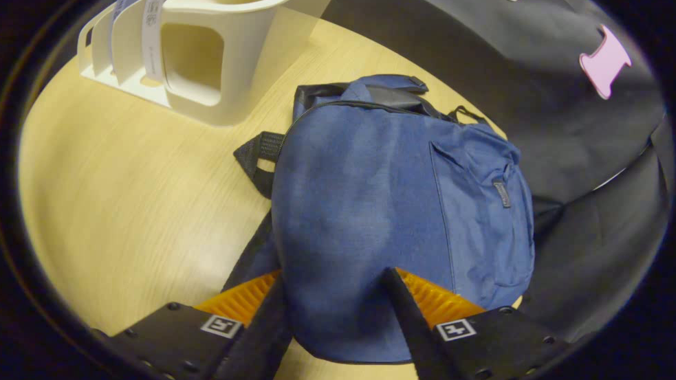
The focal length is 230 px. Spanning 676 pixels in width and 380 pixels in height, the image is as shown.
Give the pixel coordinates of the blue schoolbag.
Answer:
[384, 194]

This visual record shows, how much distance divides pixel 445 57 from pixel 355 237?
1.924 feet

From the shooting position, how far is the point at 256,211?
0.658 ft

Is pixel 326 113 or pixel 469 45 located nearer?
pixel 326 113

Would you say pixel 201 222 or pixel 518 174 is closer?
pixel 201 222

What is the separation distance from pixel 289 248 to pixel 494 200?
0.843 feet

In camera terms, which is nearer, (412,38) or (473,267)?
(473,267)

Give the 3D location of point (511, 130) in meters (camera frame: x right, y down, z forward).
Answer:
(0.551, -0.221, 0.545)

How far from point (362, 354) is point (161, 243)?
0.626 ft

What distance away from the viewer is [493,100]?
0.493m

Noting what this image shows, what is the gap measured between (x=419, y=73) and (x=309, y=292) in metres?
0.597

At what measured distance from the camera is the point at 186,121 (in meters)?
0.206

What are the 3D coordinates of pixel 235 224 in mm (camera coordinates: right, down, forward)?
(-92, 34, 187)

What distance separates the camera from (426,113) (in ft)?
0.891

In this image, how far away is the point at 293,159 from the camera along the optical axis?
0.161m

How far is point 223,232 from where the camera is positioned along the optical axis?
0.180 m

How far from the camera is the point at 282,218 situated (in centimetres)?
14.3

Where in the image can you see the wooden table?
(110, 187)

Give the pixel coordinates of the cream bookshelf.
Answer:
[232, 63]

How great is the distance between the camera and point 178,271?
148 millimetres
